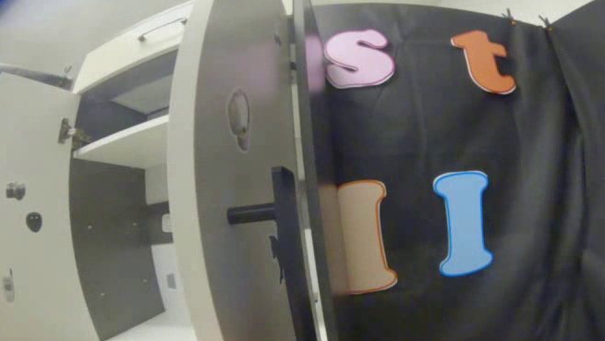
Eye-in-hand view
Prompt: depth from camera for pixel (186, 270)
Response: 10.9 cm.

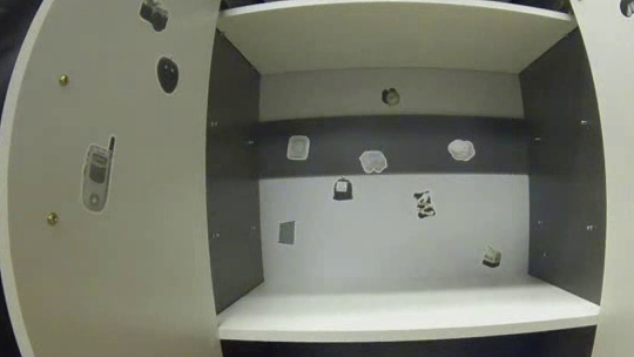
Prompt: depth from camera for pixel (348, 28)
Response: 51.7 cm.

